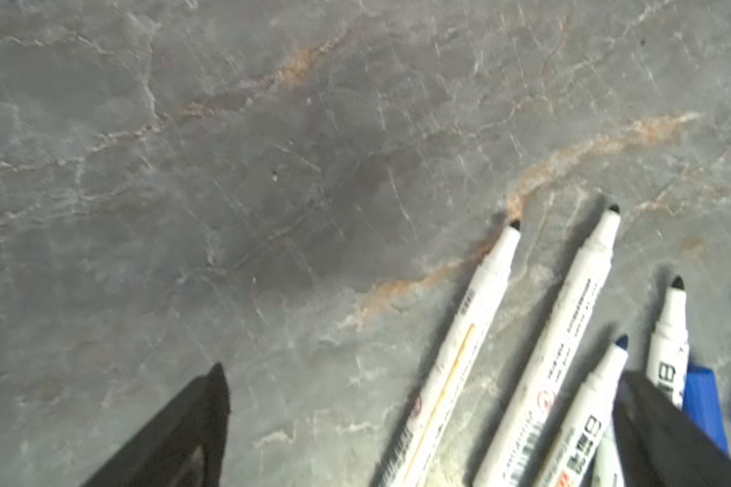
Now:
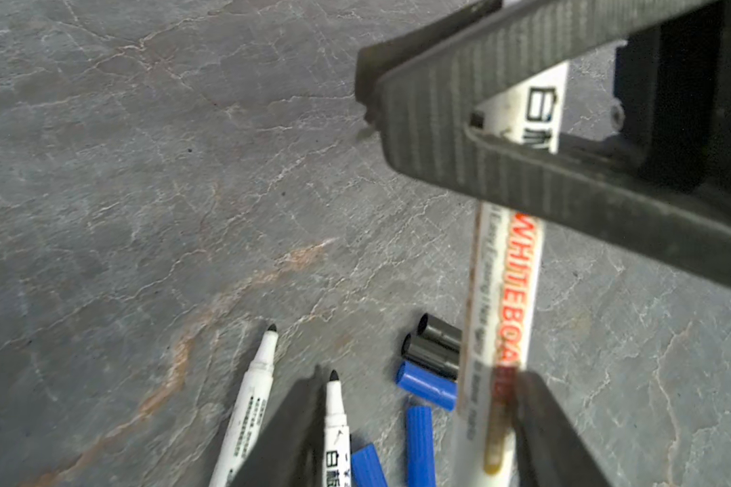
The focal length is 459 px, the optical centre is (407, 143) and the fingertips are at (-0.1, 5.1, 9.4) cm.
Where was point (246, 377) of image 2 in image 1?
[582, 254]
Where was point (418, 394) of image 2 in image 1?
out of view
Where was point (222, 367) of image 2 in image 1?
[554, 232]
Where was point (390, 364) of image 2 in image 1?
out of view
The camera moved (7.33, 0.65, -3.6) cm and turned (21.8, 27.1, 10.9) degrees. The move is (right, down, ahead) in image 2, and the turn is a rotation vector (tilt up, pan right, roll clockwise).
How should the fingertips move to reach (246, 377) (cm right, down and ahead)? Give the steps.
Match in image 1: (582, 254)
Lens distortion: small
With the camera's turn undone = (582, 254) rotated by (-21.8, -27.1, -10.9) degrees = (402, 432)
Disparity in x = 402 - 246 = 156 px
Pixels from centre = 402 - 407 = -5 px
Depth = (focal length * move right - pixels from centre * move ahead) / disparity = (459 * 7.33 - (-5) * (-3.6)) / 156 = (3364.47 - 18) / 156 = 3346.47 / 156 = 21.5 cm
Right of the camera: about -7.5 cm
Down from the camera: about 10.2 cm
Offset = (right, down, depth) - fingertips = (-7.5, 10.2, 21.5) - (-0.1, 5.1, 9.4) = (-7.4, 5.1, 12.1) cm
Between the fingers? no
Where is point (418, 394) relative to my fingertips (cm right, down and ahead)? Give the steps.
Match in image 1: out of view, so can't triangulate
Depth: about 24.8 cm
Right of the camera: about 0.6 cm
Down from the camera: about 12.7 cm
Offset = (right, down, depth) - fingertips = (0.6, 12.7, 24.8) - (-0.1, 5.1, 9.4) = (0.7, 7.6, 15.4) cm
Between the fingers? no
